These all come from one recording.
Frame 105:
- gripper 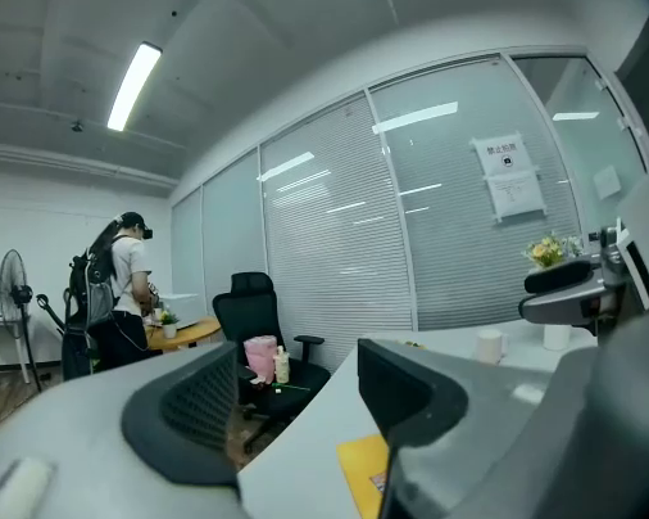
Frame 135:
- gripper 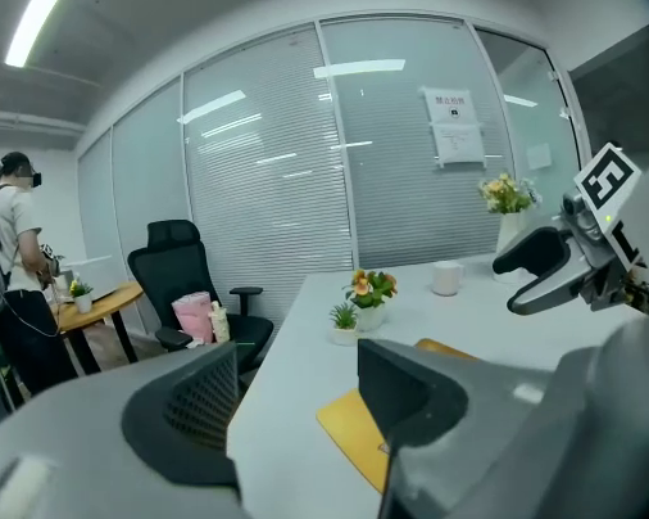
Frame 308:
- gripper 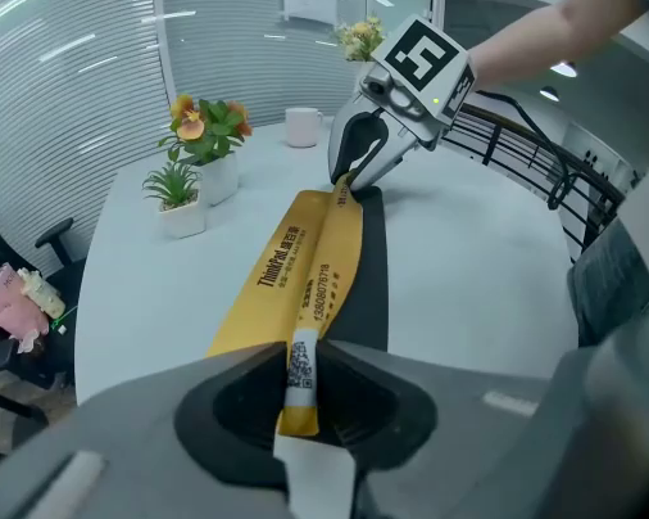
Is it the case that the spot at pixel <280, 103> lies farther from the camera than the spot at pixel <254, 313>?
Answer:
Yes.
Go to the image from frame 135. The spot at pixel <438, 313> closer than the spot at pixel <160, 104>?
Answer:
Yes.
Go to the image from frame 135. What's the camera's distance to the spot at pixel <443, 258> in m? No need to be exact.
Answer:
1.1 m.
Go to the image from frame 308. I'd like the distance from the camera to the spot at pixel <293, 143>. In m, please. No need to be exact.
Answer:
0.4 m.
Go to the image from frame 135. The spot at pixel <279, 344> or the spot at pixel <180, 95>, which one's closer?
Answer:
The spot at pixel <279, 344>.
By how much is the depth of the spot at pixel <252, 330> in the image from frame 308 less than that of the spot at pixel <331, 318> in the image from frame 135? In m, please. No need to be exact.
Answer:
0.4 m.
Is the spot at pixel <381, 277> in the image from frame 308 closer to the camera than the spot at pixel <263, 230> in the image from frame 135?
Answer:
Yes.
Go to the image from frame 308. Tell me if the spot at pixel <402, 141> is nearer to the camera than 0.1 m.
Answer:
No.
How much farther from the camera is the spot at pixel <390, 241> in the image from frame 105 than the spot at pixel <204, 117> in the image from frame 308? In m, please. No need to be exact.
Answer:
1.0 m.
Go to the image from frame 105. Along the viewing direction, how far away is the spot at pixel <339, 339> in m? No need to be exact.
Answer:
1.3 m.
